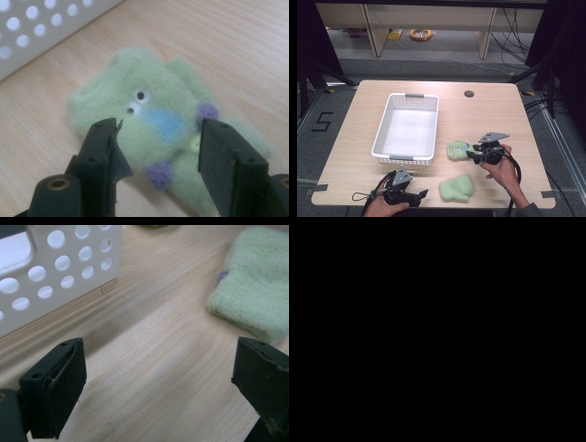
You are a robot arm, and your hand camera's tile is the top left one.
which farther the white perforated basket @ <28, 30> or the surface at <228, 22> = the surface at <228, 22>
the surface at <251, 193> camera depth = 7.1 cm
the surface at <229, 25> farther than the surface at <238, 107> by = 4.2 cm
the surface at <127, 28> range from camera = 22.5 cm
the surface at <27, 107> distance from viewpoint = 18.6 cm
